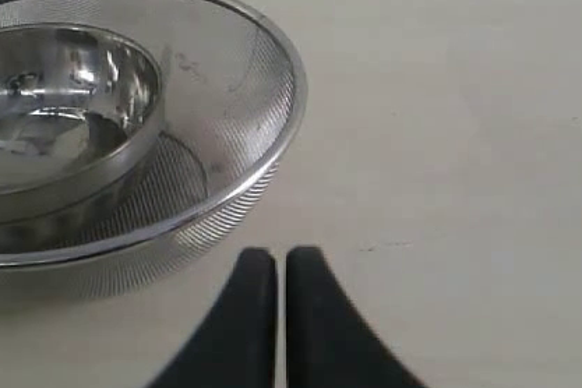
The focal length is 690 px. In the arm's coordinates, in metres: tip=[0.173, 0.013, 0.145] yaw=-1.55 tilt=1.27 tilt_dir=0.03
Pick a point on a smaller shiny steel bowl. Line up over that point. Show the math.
Smaller shiny steel bowl: pixel (11, 119)
Spot straight below the gripper: below the image
Offset right in the image ~ -0.131 m
Offset up in the image ~ 0.183 m
Image right, in the arm's axes = (cos(yaw), sin(yaw)) = (cos(-1.55), sin(-1.55)) = (0.021, -1.000)
Image up, in the arm's axes = (-sin(yaw), cos(yaw)) = (1.000, 0.021)
Move = offset right * image right + offset up * image up = -0.131 * (0.021, -1.000) + 0.183 * (1.000, 0.021) = (0.180, 0.135) m
Goal = tip + move = (0.173, 0.013) + (0.180, 0.135) = (0.353, 0.148) m
Distance to move = sqrt(0.180**2 + 0.135**2) = 0.225 m
Lined up to begin with (within 0.02 m)? 0.225 >= 0.02, so no
